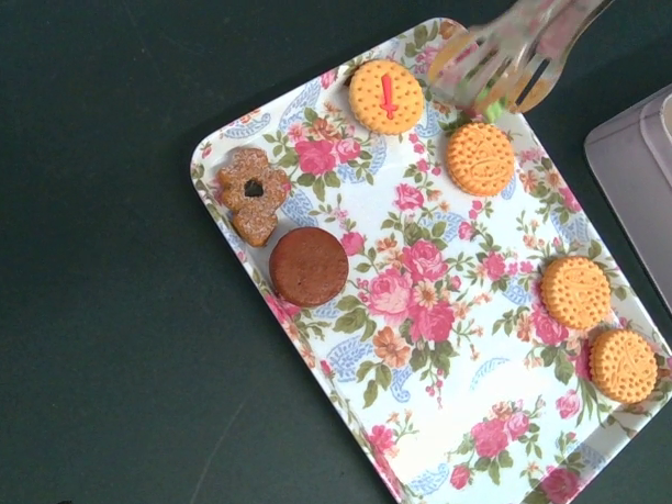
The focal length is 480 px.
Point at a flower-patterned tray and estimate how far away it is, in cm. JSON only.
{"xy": [448, 367], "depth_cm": 29.2}
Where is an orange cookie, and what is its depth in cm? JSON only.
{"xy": [387, 98], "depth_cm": 29.1}
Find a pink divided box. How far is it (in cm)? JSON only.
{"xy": [646, 186], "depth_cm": 31.3}
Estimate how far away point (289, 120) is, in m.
0.29
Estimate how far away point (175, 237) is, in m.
0.27
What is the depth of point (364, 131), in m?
0.30
